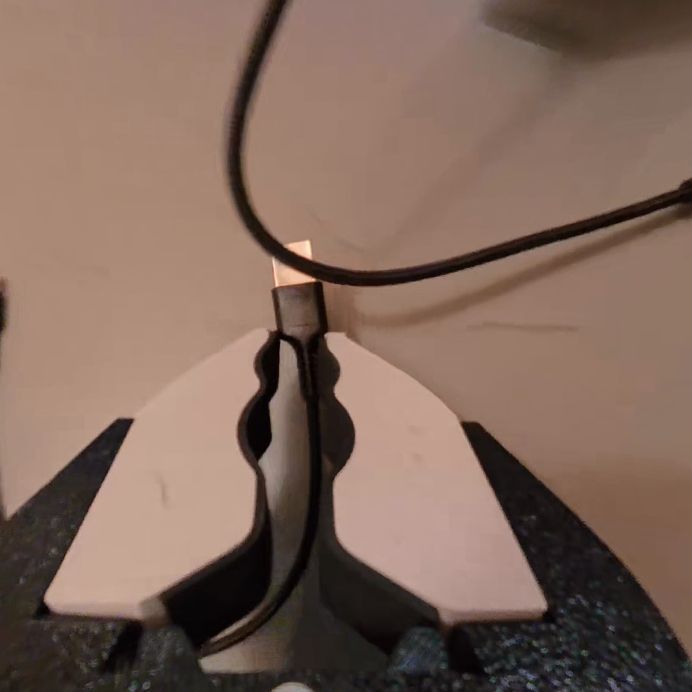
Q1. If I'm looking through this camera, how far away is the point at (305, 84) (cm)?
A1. Somewhere near 20 cm.

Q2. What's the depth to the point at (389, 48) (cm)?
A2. It's about 20 cm away.

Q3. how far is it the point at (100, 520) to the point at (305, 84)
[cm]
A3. Approximately 18 cm.

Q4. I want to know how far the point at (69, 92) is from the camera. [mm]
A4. The point at (69, 92) sits about 203 mm away.

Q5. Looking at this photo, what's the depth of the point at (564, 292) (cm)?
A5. About 17 cm.

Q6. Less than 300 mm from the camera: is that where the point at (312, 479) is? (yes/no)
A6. yes

